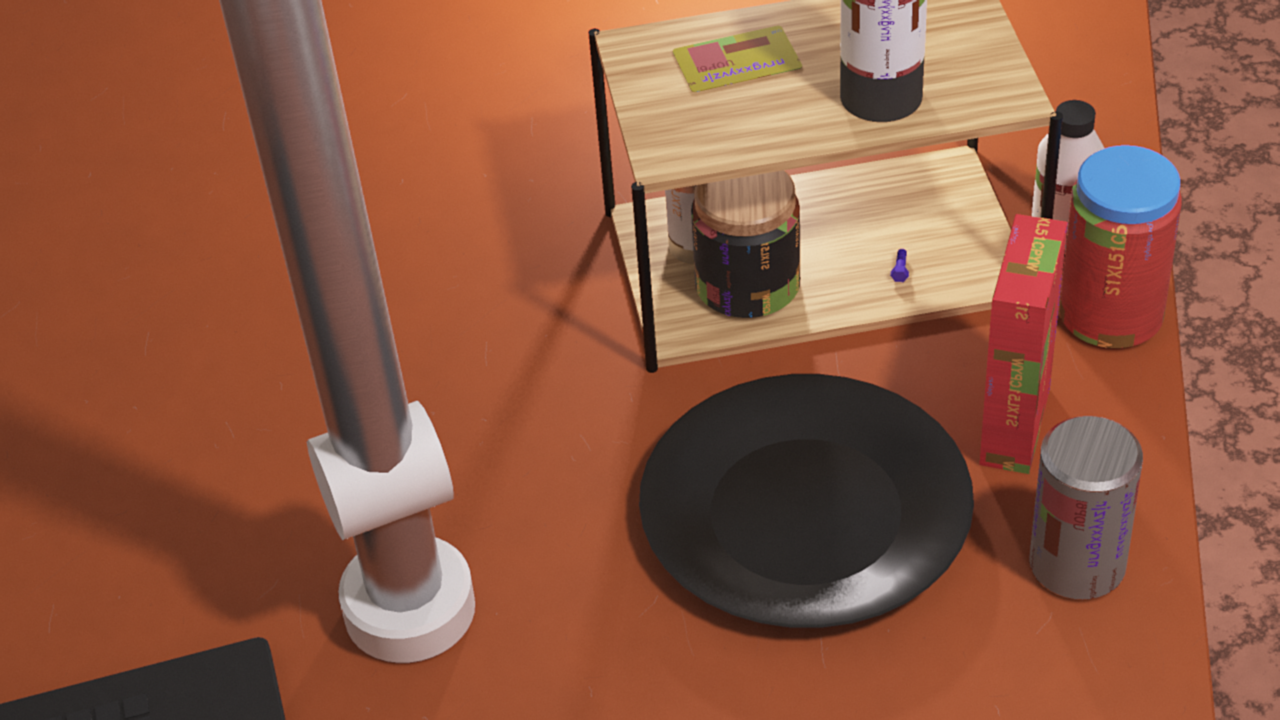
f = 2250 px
Estimate the distance between the camera and the card at (737, 58). [meters]
1.68 m
Along the viewing direction, how far away is the box at (1022, 342), in meters?
1.53 m
How far away does the bolt at (900, 267) sit from the point where this was shot, in meters?
1.75 m
Work out how far the jar at (747, 244) is from the camera's viewpoint. [meters]
1.68 m
Would point (244, 706) be more than 3 m from the camera in this shot? Yes or no?
no
